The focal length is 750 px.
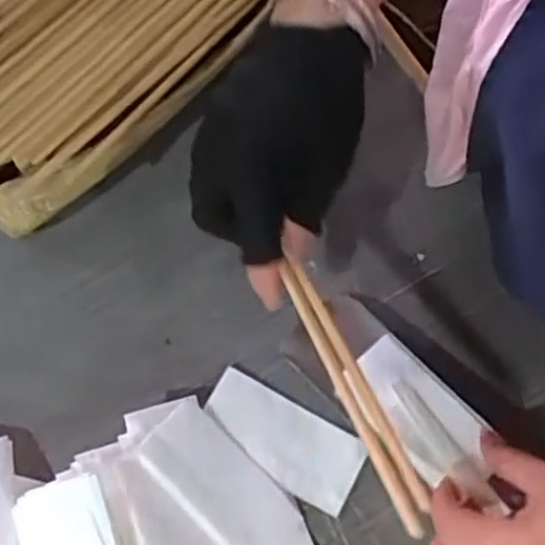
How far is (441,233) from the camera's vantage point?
45.9 centimetres

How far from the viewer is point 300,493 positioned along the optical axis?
43.2 centimetres

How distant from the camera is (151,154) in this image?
0.485 metres

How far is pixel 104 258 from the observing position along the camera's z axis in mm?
464

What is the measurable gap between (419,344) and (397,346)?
0.067 ft

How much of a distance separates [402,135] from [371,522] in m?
0.237

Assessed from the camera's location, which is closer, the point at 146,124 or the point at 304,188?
the point at 304,188

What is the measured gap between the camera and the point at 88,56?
0.442 m

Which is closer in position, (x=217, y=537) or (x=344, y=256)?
(x=217, y=537)

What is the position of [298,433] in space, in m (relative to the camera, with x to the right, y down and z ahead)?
(0.016, 0.095, 0.445)

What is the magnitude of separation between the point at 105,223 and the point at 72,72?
3.62 inches

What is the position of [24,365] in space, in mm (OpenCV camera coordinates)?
(-150, 57, 457)

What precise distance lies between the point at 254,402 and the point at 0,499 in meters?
0.149

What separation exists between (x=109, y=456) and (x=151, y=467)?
0.091 ft

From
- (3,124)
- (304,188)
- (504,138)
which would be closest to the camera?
(504,138)

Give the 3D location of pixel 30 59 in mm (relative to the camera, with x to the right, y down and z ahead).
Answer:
(-142, -125, 443)

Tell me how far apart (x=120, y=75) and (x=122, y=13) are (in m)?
0.040

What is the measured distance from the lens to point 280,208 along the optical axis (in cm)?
39.3

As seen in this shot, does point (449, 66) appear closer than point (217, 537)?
No

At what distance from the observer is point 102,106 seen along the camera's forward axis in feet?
1.432

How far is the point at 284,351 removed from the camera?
1.488 feet

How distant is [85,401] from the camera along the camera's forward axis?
0.450 m

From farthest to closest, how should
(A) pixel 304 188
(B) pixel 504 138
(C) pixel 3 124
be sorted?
(C) pixel 3 124 → (A) pixel 304 188 → (B) pixel 504 138
